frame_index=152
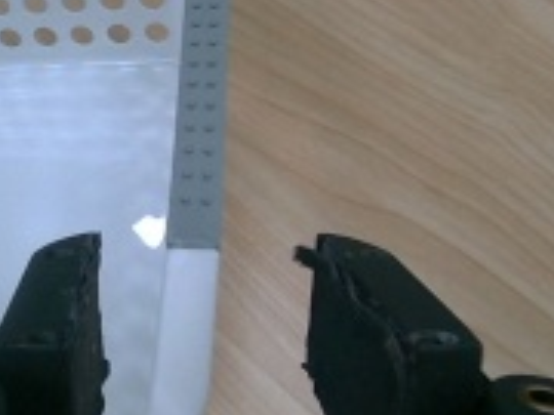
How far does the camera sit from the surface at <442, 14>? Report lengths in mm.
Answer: 272 millimetres
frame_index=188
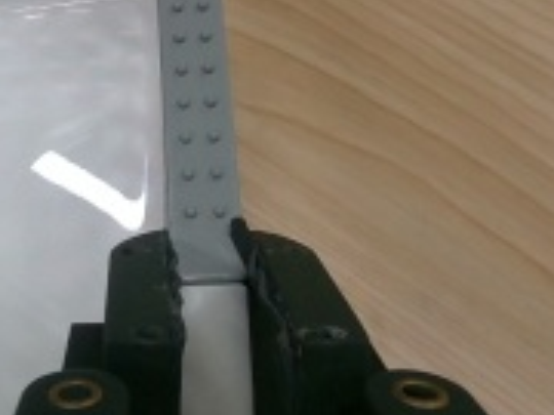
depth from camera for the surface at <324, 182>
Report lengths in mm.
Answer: 187 millimetres
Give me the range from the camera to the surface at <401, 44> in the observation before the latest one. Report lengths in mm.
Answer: 265 millimetres
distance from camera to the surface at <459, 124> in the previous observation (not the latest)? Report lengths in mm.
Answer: 247 millimetres
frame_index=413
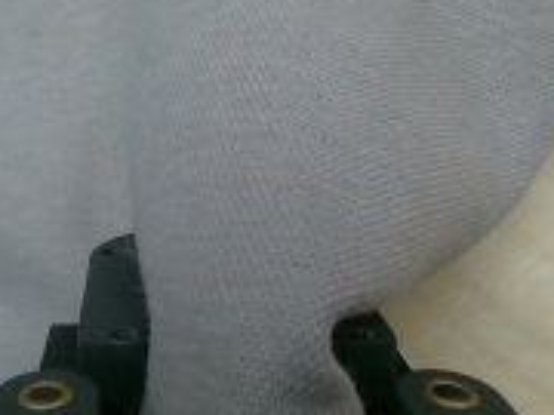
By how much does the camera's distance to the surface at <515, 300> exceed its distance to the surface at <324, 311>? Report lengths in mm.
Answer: 53 millimetres
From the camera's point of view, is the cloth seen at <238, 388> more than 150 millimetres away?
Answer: no
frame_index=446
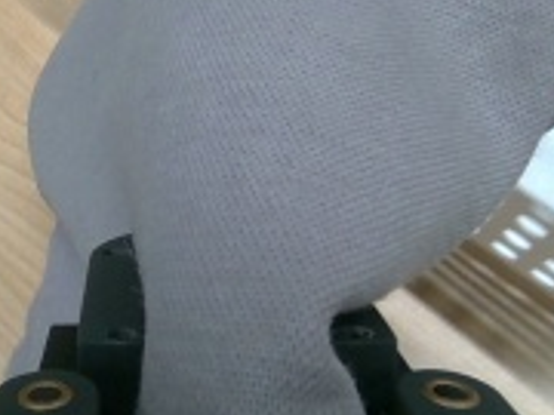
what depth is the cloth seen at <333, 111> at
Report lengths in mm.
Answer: 88 millimetres
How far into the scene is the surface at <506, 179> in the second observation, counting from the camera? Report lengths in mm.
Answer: 190 millimetres
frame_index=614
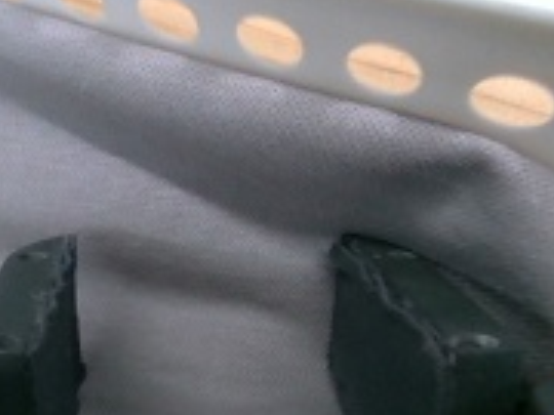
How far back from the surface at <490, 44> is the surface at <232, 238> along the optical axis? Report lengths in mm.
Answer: 26 millimetres
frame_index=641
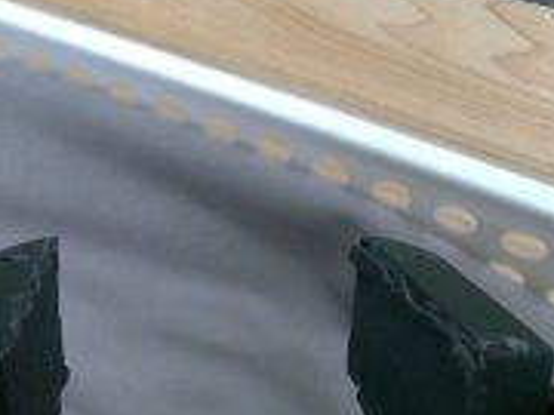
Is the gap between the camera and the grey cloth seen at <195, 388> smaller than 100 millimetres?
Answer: no
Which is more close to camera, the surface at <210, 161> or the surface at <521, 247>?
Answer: the surface at <521, 247>
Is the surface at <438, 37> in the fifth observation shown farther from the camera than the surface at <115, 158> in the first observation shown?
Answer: no
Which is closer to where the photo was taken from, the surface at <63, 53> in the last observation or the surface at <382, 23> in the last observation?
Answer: the surface at <63, 53> in the last observation
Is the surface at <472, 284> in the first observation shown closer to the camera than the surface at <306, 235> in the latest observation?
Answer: no
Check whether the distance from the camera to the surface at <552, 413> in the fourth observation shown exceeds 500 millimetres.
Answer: no
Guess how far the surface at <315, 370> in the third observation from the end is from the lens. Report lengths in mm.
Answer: 79 millimetres
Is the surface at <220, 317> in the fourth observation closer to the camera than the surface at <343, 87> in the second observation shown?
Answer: yes
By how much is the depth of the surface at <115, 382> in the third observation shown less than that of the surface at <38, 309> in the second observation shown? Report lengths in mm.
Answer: 86 millimetres
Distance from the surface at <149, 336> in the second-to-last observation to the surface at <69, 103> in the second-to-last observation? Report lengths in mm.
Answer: 41 millimetres
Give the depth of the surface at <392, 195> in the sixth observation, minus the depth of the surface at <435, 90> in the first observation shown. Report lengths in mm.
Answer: -101 millimetres
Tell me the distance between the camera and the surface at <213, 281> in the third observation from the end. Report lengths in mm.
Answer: 81 millimetres
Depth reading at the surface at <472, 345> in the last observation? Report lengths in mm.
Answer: 74 millimetres
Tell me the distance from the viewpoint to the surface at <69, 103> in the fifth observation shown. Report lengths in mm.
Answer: 110 millimetres
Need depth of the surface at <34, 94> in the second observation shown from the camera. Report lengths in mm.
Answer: 191 millimetres
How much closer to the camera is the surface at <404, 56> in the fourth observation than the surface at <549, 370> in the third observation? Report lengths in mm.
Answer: 34 millimetres
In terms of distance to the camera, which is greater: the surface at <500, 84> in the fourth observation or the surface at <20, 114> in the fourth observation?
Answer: the surface at <20, 114> in the fourth observation
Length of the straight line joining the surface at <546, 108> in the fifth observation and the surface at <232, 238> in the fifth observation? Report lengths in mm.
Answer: 43 millimetres
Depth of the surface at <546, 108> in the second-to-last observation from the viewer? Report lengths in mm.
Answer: 81 millimetres
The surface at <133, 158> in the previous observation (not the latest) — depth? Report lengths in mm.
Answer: 96 millimetres
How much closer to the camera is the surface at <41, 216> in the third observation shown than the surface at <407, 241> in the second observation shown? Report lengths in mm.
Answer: 30 millimetres
